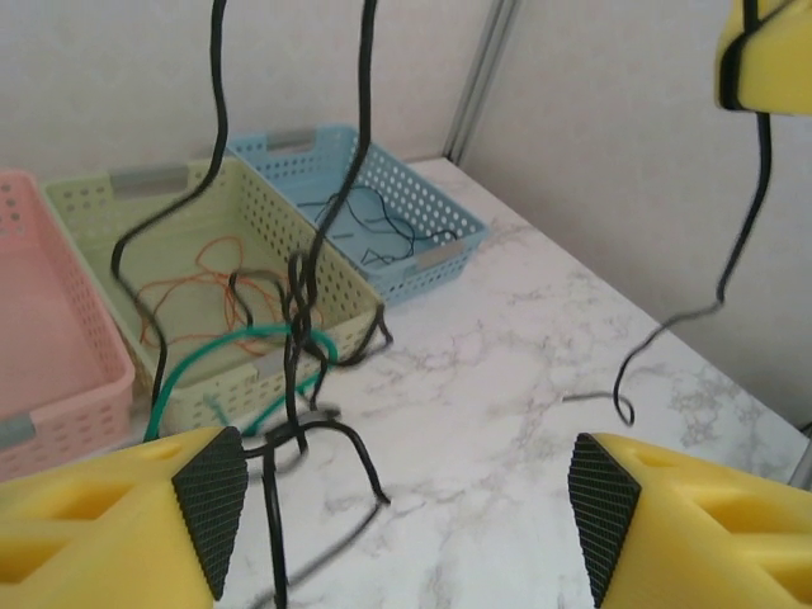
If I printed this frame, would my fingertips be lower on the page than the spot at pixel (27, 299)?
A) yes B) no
A
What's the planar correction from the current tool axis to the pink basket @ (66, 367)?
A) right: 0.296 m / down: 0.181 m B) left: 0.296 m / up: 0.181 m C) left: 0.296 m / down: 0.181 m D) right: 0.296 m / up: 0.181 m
C
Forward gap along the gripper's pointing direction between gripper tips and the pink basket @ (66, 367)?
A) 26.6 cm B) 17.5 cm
A
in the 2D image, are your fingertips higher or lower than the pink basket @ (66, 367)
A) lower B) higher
A
